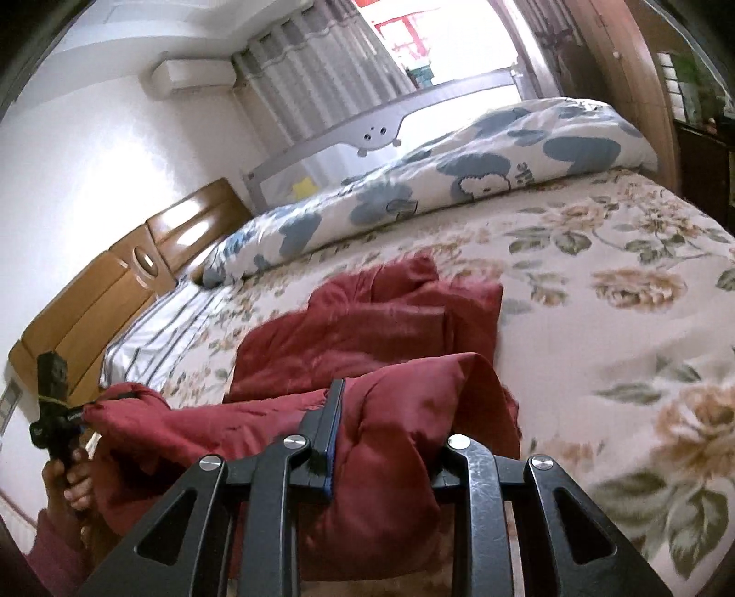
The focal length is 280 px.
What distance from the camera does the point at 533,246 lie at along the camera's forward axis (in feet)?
1.568

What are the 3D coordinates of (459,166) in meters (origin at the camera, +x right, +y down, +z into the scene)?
(0.266, -0.450, 0.755)

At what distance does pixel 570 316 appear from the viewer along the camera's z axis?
317 millimetres

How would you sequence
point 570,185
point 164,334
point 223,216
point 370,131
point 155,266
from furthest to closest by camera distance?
1. point 223,216
2. point 370,131
3. point 155,266
4. point 164,334
5. point 570,185

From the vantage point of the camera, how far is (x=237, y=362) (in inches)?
18.31

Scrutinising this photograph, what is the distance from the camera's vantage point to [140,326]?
0.903 m

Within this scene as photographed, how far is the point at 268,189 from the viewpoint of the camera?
1.679 m

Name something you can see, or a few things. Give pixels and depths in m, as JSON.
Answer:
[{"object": "jacket", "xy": [367, 331], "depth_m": 0.350}]

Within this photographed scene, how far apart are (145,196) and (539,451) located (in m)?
1.845

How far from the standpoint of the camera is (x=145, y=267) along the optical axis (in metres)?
1.044

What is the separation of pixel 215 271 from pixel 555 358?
1346mm

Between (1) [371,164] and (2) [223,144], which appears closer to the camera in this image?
(1) [371,164]

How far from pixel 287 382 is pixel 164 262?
1.296 meters

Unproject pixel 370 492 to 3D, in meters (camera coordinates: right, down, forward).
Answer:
(0.000, 0.057, 0.076)

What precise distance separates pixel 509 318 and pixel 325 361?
0.858ft

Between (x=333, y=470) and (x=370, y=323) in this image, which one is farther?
(x=370, y=323)

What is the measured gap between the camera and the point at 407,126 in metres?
1.282

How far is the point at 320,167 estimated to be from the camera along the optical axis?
1530mm
